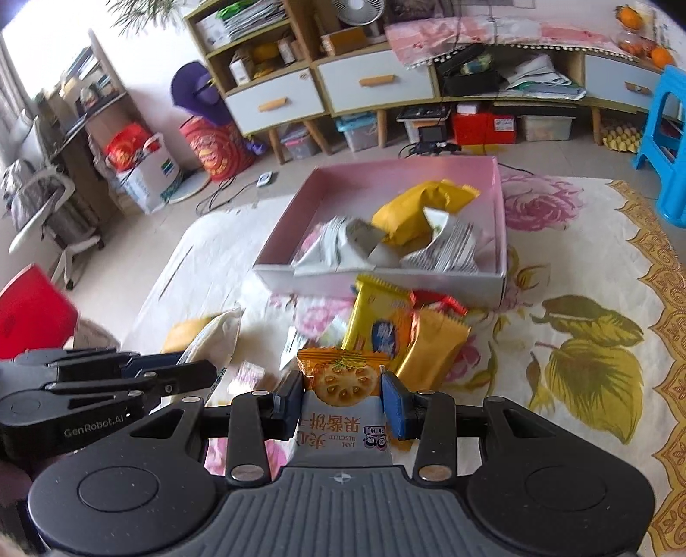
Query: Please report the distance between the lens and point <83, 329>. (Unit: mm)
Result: 452 millimetres
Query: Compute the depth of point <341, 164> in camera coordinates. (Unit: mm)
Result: 427 millimetres
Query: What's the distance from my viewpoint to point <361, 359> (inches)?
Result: 5.5 inches
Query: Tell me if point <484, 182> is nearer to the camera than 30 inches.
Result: Yes
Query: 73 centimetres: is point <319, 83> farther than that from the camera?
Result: Yes
